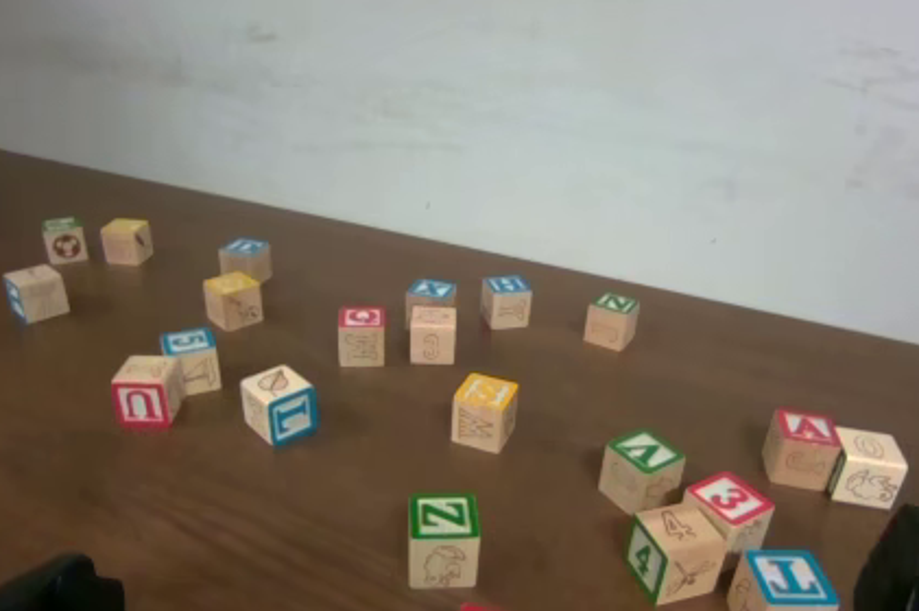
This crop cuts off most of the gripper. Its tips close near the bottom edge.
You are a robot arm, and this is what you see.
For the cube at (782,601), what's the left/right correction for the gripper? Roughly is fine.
Right 13 centimeters
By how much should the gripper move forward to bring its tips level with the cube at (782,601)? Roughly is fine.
14 centimeters
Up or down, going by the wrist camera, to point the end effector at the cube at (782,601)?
Down
